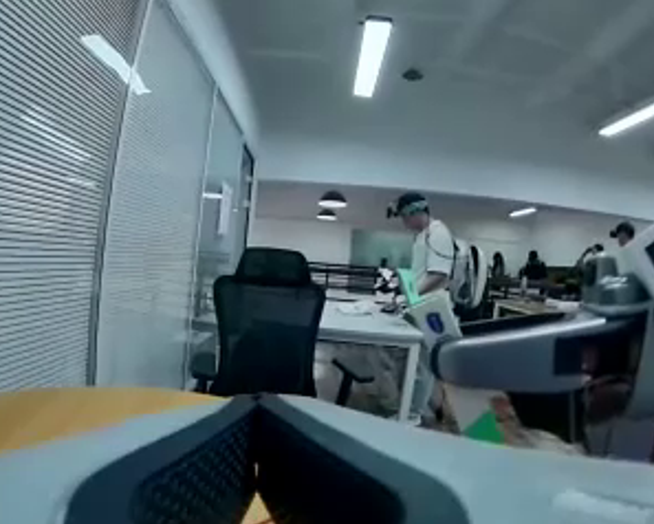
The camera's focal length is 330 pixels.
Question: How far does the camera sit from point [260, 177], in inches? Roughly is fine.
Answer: 170 in

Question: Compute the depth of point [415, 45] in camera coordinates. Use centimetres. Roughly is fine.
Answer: 339 cm

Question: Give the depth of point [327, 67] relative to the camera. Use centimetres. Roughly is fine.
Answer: 370 cm

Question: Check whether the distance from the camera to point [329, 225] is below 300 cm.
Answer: no

